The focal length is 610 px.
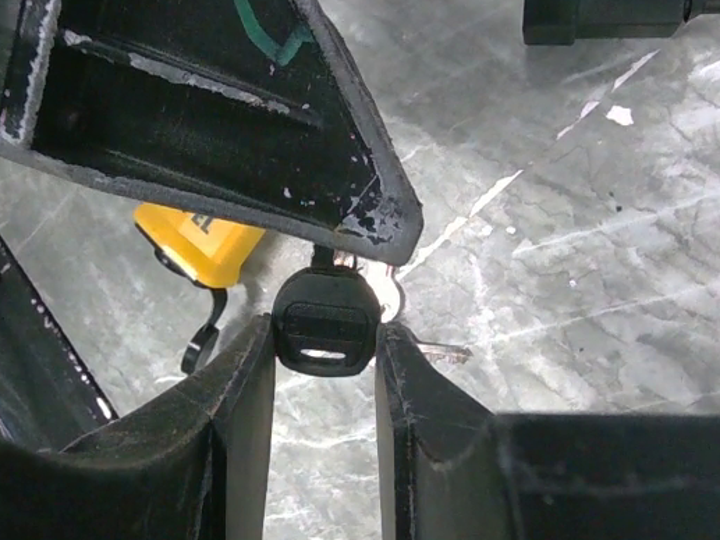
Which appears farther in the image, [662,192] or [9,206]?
[9,206]

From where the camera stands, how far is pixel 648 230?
0.21m

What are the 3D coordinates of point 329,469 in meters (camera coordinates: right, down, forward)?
(-0.013, 0.084, 0.256)

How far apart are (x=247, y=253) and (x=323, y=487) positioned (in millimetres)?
104

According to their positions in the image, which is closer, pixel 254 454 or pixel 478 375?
pixel 254 454

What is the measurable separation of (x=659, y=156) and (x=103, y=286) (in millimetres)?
249

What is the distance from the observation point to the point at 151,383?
28.8cm

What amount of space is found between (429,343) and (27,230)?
0.22 m

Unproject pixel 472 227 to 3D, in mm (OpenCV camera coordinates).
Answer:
(42, -16, 228)

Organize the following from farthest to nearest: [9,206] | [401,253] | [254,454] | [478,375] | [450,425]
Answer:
[9,206] → [478,375] → [401,253] → [254,454] → [450,425]

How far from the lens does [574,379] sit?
0.718 ft

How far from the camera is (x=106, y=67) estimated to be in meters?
0.11

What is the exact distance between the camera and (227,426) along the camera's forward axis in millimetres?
82

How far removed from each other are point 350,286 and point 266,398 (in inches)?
1.43

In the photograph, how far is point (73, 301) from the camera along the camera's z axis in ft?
0.99

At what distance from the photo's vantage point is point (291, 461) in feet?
0.86

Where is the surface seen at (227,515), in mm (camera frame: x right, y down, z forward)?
(-18, 33, 81)

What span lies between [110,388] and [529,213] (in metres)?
0.22

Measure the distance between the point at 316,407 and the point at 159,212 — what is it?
0.10 m

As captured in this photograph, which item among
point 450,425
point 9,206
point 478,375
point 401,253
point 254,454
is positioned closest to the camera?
point 450,425

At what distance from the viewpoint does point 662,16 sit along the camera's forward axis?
181mm

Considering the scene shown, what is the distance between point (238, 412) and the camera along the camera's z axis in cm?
8.9

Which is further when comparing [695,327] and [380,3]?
[380,3]
